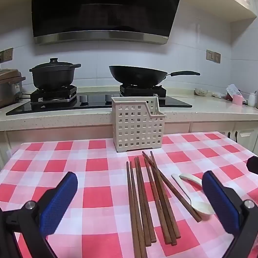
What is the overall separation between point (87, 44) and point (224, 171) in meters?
1.045

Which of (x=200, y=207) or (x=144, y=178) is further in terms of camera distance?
(x=144, y=178)

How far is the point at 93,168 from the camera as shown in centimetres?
35.4

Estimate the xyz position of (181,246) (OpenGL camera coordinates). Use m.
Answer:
(0.073, -0.171, -0.158)

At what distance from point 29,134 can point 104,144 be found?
0.285 m

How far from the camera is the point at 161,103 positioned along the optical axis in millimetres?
607

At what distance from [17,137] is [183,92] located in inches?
45.43

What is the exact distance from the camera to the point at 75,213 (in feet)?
0.718

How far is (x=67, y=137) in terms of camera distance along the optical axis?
49.1 centimetres

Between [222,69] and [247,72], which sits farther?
[222,69]

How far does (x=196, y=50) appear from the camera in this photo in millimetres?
1030

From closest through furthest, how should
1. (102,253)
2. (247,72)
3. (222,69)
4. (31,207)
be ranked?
1. (31,207)
2. (102,253)
3. (247,72)
4. (222,69)

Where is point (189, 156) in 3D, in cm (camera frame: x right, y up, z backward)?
(17.5, -8.0, -40.8)

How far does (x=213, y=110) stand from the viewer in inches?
23.19

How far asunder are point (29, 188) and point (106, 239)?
207mm

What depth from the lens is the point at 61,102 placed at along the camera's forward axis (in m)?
0.630

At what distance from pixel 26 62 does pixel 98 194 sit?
1.083 metres

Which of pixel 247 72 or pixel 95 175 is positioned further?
pixel 247 72

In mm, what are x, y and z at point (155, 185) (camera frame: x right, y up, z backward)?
(53, -119, -295)

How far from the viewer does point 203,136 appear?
0.554 m

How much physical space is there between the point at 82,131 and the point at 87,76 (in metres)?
0.619

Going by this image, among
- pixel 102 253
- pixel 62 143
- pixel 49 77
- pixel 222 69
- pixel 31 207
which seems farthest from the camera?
pixel 222 69

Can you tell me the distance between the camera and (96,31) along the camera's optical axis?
2.539 feet
